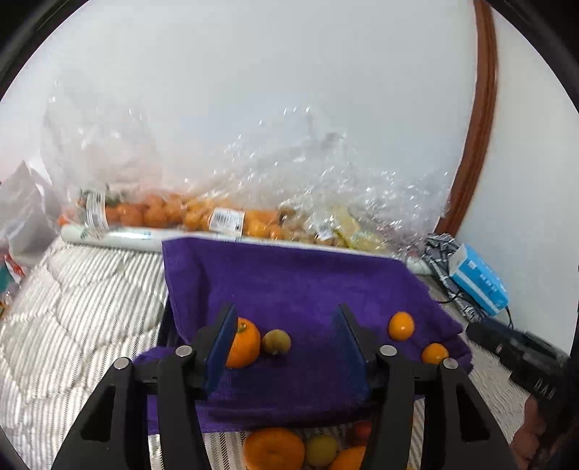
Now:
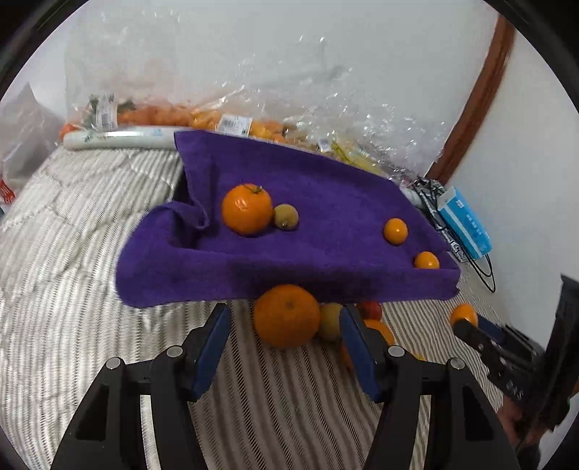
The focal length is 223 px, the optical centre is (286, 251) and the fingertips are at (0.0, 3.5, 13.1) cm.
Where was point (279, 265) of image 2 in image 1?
[268, 415]
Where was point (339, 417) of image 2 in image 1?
out of view
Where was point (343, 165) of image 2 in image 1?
[344, 255]
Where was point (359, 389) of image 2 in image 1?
out of view
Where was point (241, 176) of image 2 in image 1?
[233, 290]
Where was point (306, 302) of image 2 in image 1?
[291, 445]
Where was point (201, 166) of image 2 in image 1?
[187, 289]
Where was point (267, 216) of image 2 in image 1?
[255, 351]
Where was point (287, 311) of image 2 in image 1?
[271, 457]
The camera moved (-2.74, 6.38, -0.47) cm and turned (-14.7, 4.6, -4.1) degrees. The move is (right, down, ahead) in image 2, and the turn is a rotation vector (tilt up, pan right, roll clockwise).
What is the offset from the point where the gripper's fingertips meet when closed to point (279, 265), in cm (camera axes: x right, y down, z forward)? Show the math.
Match in image 1: (268, 415)
Lens distortion: too large to triangulate
Depth by eye: about 14.0 cm
Right of the camera = (x - centre x) * depth / focal length = (279 - 286) * 14.0 / 223 = -0.4 cm
Down from the camera = (y - centre y) * depth / focal length = (265 - 251) * 14.0 / 223 = 0.9 cm
Offset = (right, down, depth) - fingertips = (-0.4, 0.9, 14.0) - (0.0, 3.5, 13.1) = (-0.4, -2.6, 0.9) cm
Between the fingers? no
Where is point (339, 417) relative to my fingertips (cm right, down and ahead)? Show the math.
Match in image 1: out of view, so can't triangulate
Depth by eye: about 11.5 cm
Right of the camera: about 3.6 cm
Down from the camera: about 11.1 cm
Offset = (right, down, depth) - fingertips = (3.6, 11.1, 11.5) - (0.0, 3.5, 13.1) = (3.6, 7.6, -1.6) cm
Between the fingers? no
